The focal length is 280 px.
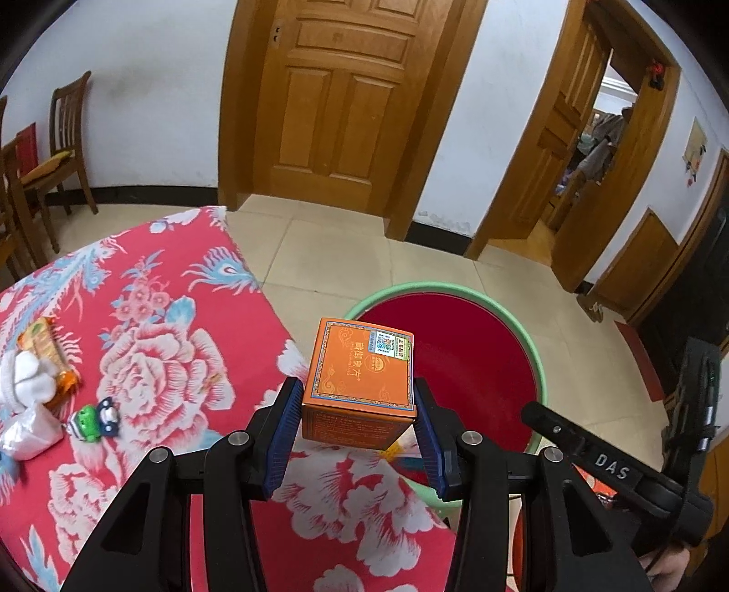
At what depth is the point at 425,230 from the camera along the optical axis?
1353 millimetres

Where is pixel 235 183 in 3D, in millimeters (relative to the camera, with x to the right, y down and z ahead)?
(-610, -637, 1204)

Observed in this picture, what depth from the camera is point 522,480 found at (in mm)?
61

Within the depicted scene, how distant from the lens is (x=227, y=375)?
0.18m

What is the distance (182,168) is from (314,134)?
0.70 meters

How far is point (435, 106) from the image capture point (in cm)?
89.3

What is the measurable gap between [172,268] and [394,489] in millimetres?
274

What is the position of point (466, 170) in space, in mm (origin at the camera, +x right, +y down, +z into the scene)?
(491, -642, 1098)

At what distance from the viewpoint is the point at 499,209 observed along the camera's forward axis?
1.22 meters

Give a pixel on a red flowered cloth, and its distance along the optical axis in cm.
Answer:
(151,364), 16.7 cm

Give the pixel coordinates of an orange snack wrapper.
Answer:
[46,351]

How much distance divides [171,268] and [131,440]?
0.17 m

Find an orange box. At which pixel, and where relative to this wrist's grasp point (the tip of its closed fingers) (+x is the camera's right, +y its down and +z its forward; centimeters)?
[360,374], offset (0.1, -1.0, -2.0)

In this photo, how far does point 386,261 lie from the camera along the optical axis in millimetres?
1260

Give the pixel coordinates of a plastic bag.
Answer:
[30, 431]

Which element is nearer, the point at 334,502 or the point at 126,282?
the point at 334,502

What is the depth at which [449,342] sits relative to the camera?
0.38m

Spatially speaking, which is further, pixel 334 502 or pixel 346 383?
pixel 334 502

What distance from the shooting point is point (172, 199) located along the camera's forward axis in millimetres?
1203

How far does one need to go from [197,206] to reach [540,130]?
174.4 cm

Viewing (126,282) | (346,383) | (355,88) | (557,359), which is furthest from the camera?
(557,359)
